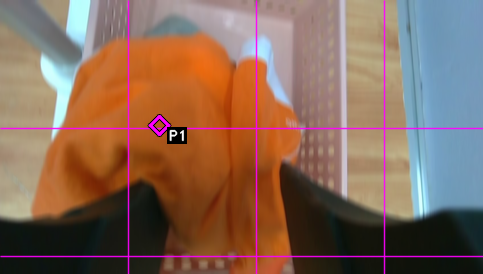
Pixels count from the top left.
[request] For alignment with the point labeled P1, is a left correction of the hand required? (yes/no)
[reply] yes
